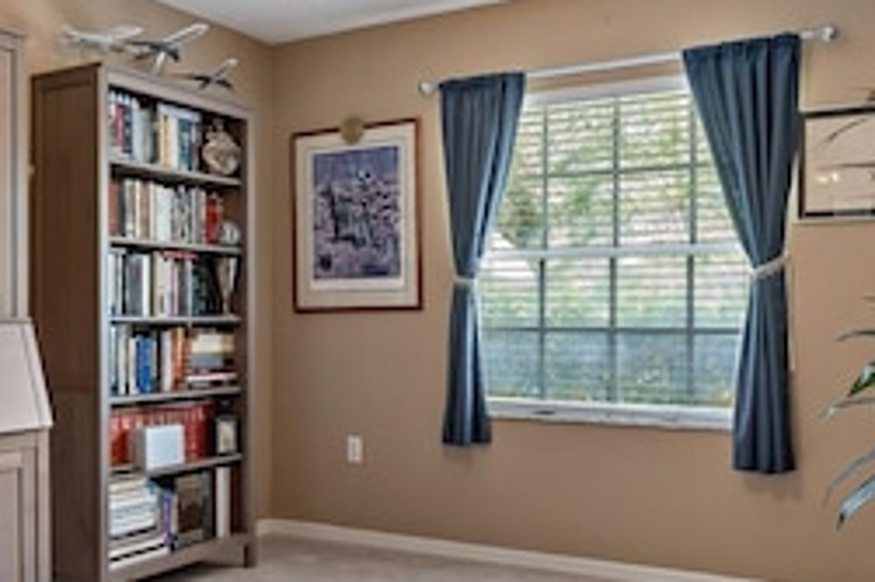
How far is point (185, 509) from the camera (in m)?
4.359
